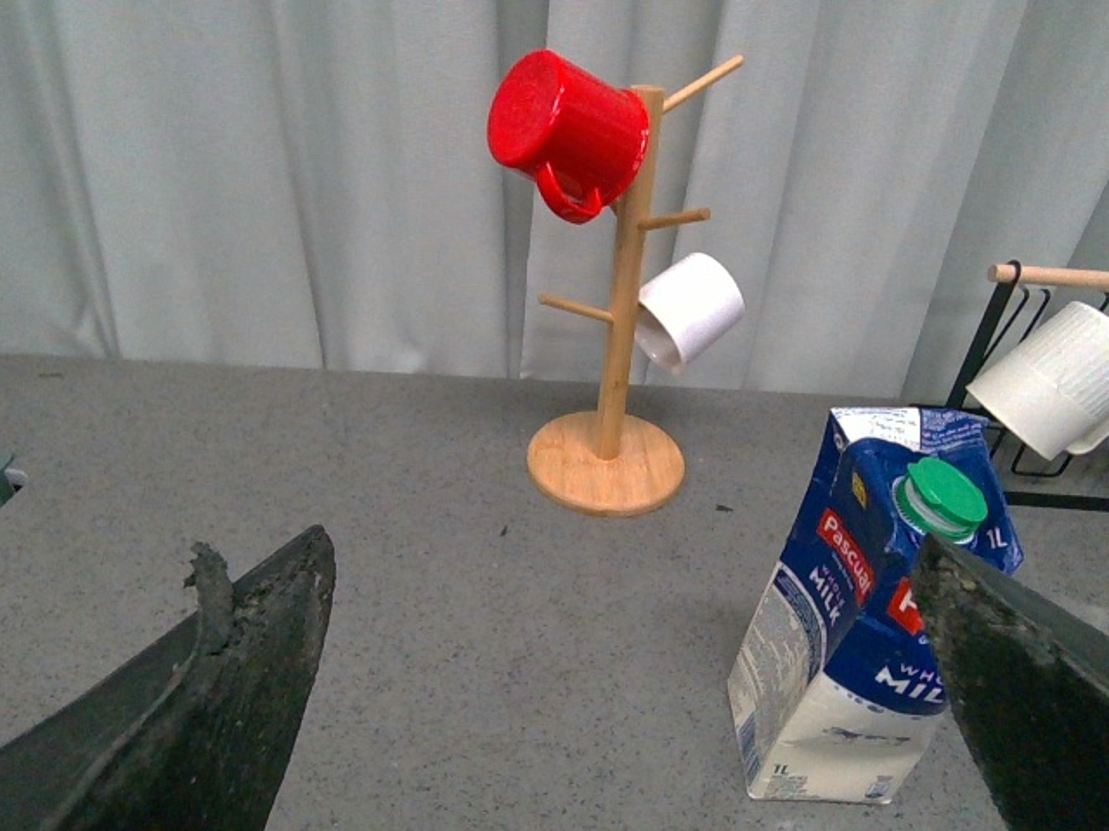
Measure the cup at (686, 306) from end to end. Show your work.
Physical size ~ 8.4 cm
Endpoints: (642, 346), (727, 272)
Apparent size = sqrt((727 - 642)**2 + (346 - 272)**2) = 113 px
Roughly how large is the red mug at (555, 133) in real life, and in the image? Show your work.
Physical size ~ 9.2 cm
Endpoints: (493, 102), (635, 173)
Apparent size = sqrt((635 - 493)**2 + (173 - 102)**2) = 159 px
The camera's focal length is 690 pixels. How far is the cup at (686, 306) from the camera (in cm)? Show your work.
Distance = focal length * physical size / apparent size = 690 * 8.4 / 113 = 51.3 cm
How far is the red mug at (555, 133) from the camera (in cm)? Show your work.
Distance = focal length * physical size / apparent size = 690 * 9.2 / 159 = 39.9 cm
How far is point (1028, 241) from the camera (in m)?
0.617
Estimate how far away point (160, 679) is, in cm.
6.7
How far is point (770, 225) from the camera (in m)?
0.596
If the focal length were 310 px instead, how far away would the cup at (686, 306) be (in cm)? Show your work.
Distance = focal length * physical size / apparent size = 310 * 8.4 / 113 = 23.0 cm
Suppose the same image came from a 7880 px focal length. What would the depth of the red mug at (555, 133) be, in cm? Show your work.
Distance = focal length * physical size / apparent size = 7880 * 9.2 / 159 = 455.9 cm
